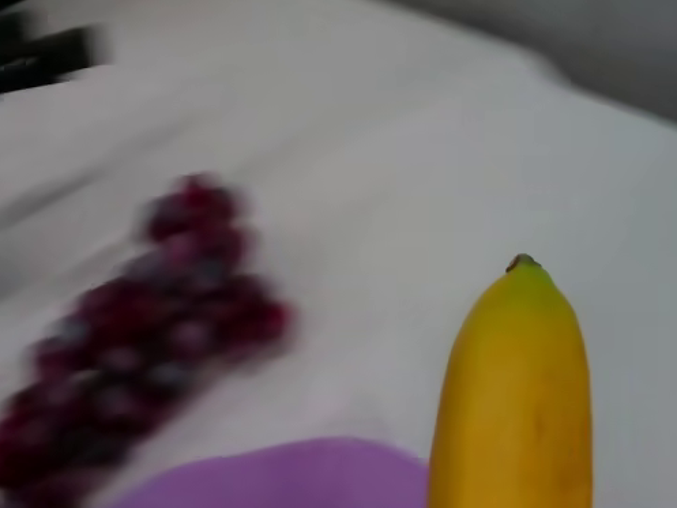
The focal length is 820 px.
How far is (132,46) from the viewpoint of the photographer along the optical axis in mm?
722

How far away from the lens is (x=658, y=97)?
0.597 meters

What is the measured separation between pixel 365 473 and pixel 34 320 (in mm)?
223

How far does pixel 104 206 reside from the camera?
0.549 m

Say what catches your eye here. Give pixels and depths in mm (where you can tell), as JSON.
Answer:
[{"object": "grapes", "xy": [134, 358], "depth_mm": 377}, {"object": "table", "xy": [418, 166], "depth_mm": 551}, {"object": "banana", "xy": [512, 440]}]

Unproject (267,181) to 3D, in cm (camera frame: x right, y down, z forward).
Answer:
(-4.8, -4.9, 55.3)

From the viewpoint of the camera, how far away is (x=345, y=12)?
0.733 metres

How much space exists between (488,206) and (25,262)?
0.290 metres

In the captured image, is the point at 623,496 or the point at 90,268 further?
the point at 90,268

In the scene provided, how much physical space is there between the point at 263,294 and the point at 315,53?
320 mm

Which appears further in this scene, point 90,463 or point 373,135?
point 373,135

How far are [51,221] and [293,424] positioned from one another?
24.3 cm

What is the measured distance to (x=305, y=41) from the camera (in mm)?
700

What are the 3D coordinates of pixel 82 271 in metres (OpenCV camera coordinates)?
(-0.156, 0.011, 0.500)

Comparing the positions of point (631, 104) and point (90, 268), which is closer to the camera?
point (90, 268)

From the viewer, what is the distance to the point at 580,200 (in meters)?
0.516

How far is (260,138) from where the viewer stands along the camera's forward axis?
593mm

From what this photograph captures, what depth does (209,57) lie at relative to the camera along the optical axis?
2.272 feet
